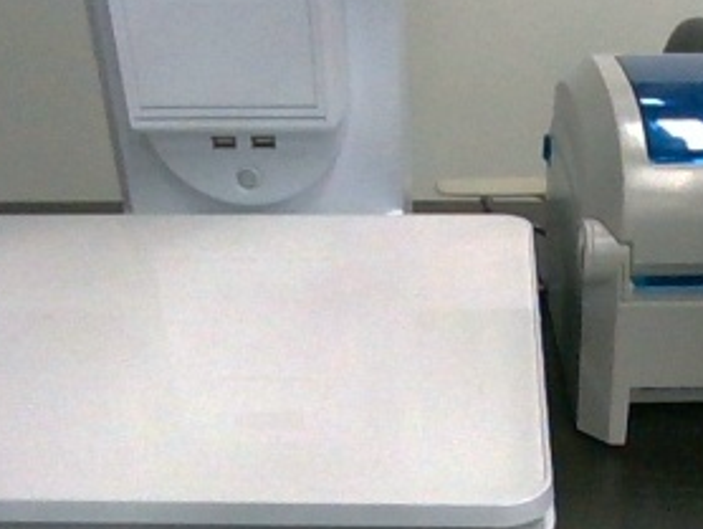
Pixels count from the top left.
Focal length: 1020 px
Checking: how far is point column 603, row 517 from my camera right now?
Its depth is about 46.2 cm.
Please determine how far apart point column 304, row 137 and point column 233, row 105 are.
My estimate is 4.8 cm.
How far does point column 201, row 153 sit from point column 388, row 72?
About 12.6 cm.
What distance is point column 304, row 137 from the camera at?
Maybe 64.8 cm.
